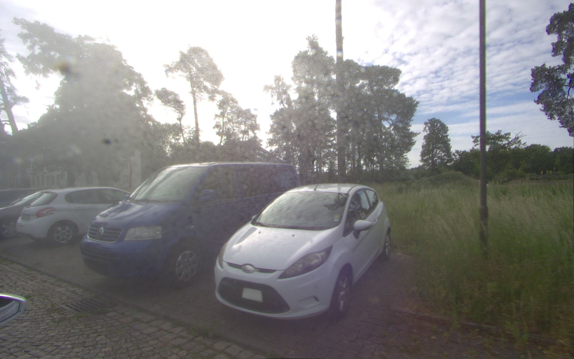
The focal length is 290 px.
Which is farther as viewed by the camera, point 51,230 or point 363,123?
point 363,123

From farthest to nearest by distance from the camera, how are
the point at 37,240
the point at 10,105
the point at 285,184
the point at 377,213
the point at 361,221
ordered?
the point at 10,105
the point at 37,240
the point at 285,184
the point at 377,213
the point at 361,221

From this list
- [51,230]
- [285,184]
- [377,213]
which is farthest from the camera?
[51,230]

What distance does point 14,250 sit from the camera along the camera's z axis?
7.31m

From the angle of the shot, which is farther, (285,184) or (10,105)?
(10,105)

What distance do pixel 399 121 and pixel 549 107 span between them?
58.0 ft

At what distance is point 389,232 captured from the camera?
5.64 meters

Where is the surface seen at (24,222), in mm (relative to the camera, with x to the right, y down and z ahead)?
(-6838, 929, 7623)

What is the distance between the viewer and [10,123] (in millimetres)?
34087

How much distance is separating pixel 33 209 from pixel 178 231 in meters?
5.87

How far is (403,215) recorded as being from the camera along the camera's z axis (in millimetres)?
9435

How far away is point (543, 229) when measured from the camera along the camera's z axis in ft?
11.7

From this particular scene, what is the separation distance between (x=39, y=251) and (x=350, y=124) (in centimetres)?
4840

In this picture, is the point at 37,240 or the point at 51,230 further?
the point at 37,240

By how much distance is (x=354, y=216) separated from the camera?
4677 mm

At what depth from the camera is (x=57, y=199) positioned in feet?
25.5

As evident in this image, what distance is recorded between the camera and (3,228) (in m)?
8.89

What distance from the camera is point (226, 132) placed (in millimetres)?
65736

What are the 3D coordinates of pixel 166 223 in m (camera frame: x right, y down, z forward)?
(-1.74, 0.53, 4.21)

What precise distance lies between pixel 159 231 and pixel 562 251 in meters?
5.34

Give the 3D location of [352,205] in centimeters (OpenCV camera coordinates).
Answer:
(88, 26, 401)

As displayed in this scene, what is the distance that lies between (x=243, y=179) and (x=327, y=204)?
1.77 metres

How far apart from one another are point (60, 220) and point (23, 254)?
3.99ft
